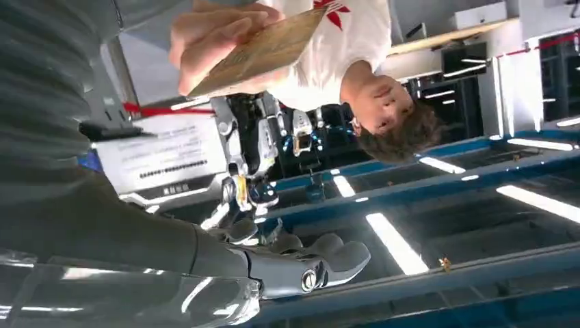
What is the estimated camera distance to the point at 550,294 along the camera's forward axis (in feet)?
6.499

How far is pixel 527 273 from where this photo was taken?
2.227m

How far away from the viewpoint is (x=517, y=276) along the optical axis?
2.239m

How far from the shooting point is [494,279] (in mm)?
2264

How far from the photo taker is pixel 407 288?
2.381 meters

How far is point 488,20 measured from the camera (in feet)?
8.802

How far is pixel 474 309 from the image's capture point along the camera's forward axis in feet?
6.956

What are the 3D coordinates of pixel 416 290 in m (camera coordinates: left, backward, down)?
(-1.016, -2.374, 1.009)

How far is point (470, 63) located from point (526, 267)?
195.0 cm

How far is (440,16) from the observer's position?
2.845 m

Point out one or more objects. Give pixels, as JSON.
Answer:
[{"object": "card", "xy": [256, 50]}]

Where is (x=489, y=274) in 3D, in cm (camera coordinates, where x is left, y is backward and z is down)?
(-153.4, -225.7, 83.6)
